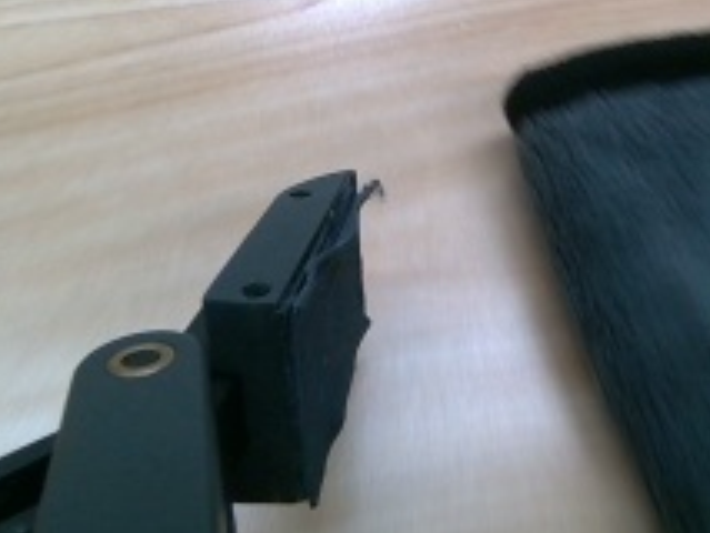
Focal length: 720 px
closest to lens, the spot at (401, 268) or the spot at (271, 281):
the spot at (271, 281)
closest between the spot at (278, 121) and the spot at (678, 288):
the spot at (678, 288)
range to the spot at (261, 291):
2.8 inches
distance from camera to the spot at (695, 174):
4.4 inches
